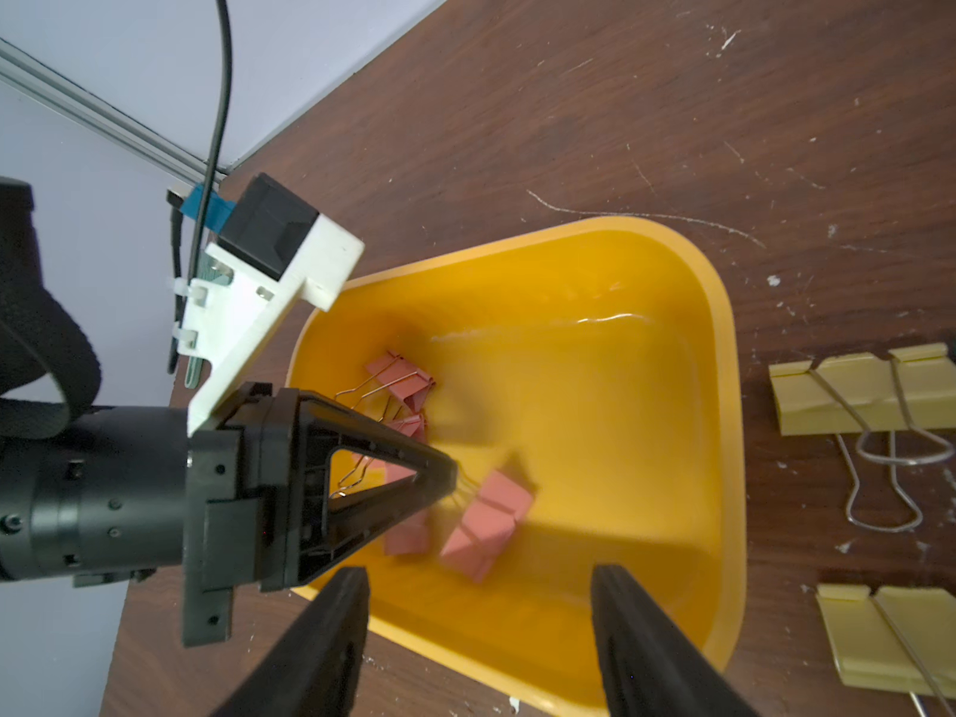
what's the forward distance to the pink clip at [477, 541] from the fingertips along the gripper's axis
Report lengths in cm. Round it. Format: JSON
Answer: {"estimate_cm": 9}
